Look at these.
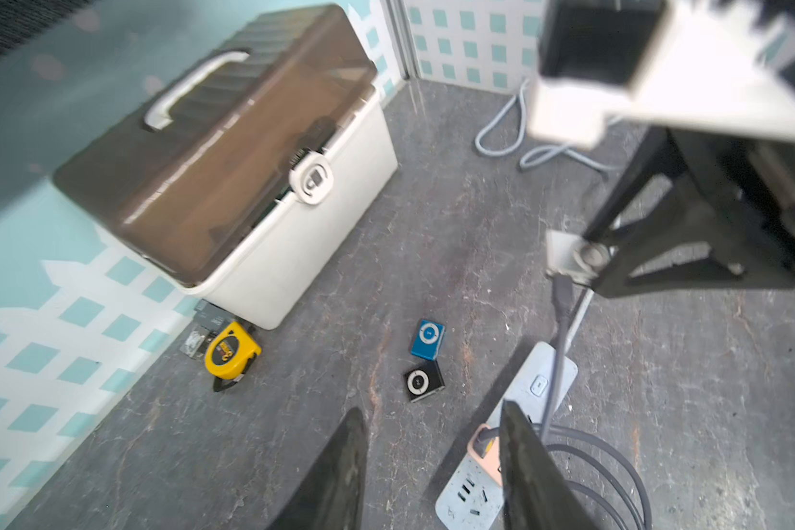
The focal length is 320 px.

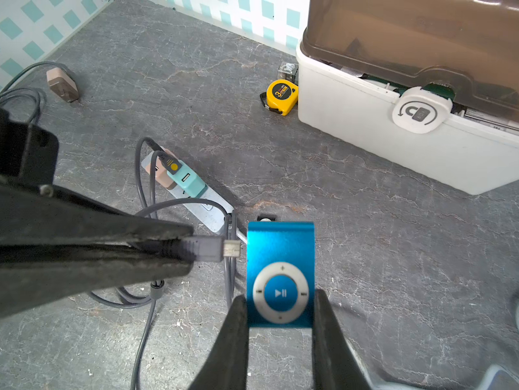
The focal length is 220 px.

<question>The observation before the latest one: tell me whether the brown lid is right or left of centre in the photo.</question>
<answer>left</answer>
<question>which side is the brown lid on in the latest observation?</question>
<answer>right</answer>
